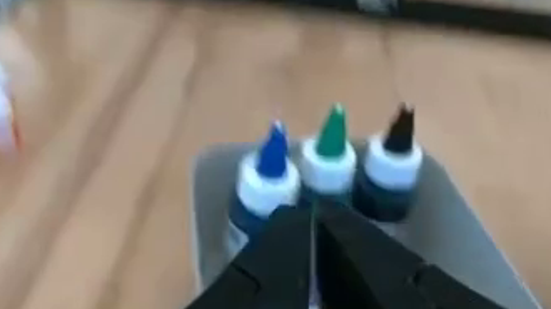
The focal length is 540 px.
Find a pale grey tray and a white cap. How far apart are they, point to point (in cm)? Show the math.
Pale grey tray: at (446, 236), depth ~ 28.6 cm
White cap: at (391, 169), depth ~ 26.8 cm
Offset across the image ~ 5.0 cm
Depth offset = 28.6 - 26.8 = 1.8 cm
Total distance = sqrt(offset across the image**2 + depth offset**2) = sqrt(5.0**2 + 1.8**2) = 5.3 cm
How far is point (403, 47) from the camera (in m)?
0.614
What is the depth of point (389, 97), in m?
0.517
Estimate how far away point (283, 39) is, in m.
0.600
